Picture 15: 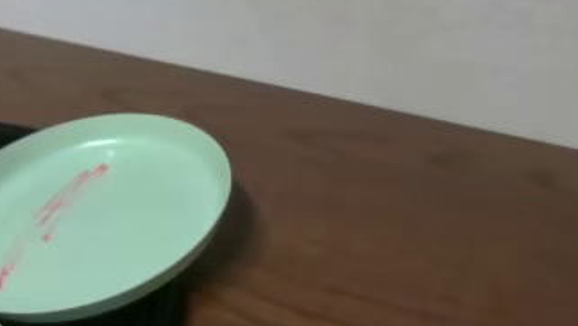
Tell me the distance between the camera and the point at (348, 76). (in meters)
0.615 m

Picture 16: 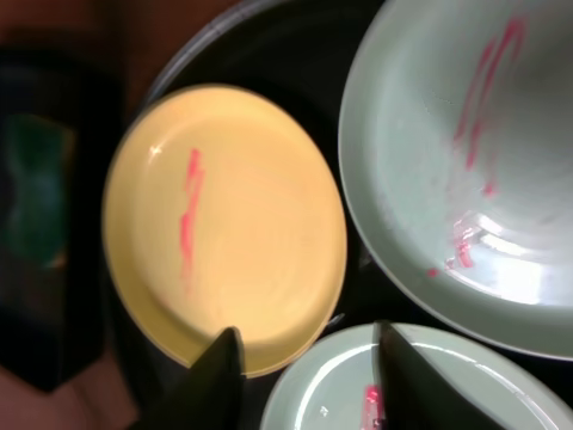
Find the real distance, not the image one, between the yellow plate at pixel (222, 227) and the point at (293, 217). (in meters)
0.054 m

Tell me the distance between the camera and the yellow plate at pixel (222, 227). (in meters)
0.267 m

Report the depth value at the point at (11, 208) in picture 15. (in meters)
0.370 m

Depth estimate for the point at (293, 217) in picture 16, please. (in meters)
0.242 m

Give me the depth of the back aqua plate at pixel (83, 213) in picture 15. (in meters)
0.374 m

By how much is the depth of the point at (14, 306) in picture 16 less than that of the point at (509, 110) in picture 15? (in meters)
0.198 m

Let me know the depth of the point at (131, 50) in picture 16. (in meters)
0.290 m

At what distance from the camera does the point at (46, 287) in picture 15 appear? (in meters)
0.320 m

